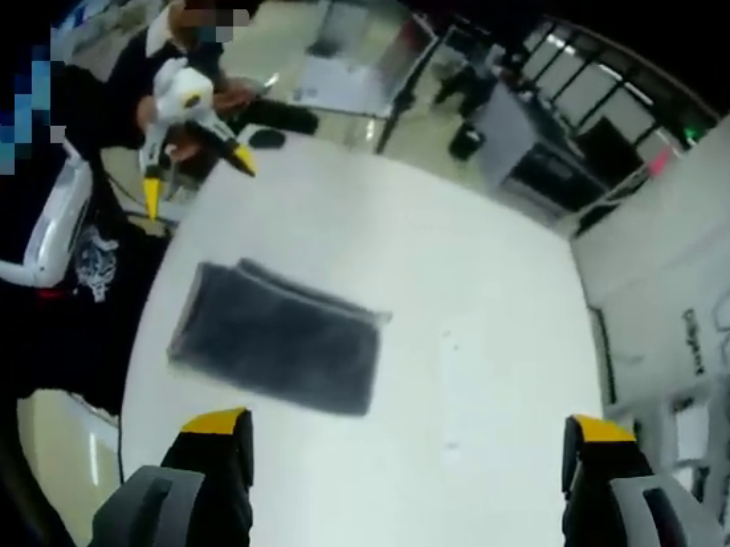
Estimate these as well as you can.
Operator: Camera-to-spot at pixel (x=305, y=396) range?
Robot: 39.3 cm
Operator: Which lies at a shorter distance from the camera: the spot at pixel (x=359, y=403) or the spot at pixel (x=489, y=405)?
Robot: the spot at pixel (x=359, y=403)
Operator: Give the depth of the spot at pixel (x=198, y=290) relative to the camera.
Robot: 42.4 cm
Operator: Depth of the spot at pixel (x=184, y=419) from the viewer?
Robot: 32.8 cm
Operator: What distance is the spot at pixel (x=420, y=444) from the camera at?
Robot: 41.3 cm
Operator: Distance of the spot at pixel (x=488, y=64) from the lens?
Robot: 236.3 cm
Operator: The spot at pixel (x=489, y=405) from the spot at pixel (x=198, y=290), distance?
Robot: 59.2 cm
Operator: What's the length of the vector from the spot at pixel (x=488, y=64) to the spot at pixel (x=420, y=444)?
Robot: 361.4 cm
